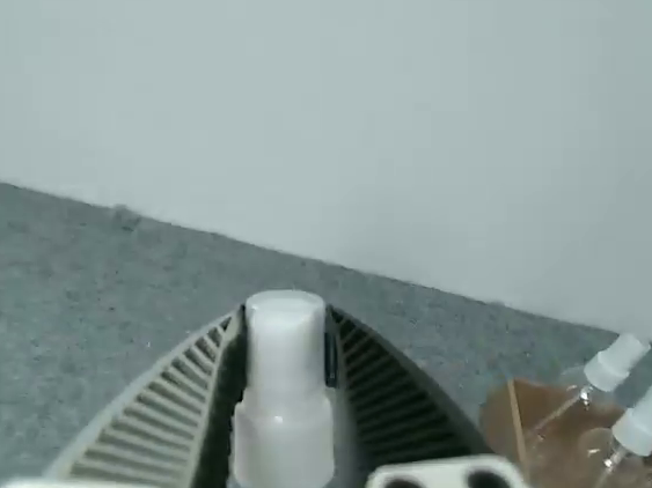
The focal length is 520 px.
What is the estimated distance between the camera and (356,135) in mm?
450

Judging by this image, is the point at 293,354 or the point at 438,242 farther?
the point at 438,242

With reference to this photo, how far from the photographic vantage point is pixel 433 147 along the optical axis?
0.452 metres

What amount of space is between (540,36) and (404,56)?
0.100 meters

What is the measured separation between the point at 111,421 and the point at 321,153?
0.394m

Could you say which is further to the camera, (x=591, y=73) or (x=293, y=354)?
(x=591, y=73)

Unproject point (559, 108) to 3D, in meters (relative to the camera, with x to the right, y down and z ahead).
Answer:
(0.188, -0.109, 0.425)

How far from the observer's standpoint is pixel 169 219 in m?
0.507

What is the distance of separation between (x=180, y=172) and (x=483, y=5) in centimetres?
29.1

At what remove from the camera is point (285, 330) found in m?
0.117

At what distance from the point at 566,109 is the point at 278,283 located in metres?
0.278

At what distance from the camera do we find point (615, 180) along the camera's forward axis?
45.3 cm

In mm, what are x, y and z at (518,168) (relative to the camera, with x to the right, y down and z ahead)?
(167, -66, 459)

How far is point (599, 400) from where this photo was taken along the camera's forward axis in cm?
36.1

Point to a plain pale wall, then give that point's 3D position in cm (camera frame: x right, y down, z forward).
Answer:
(354,115), at (2.4, -10.9, 44.2)

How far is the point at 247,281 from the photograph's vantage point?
0.451 m

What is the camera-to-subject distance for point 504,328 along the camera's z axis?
479mm

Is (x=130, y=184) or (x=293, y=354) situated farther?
(x=130, y=184)
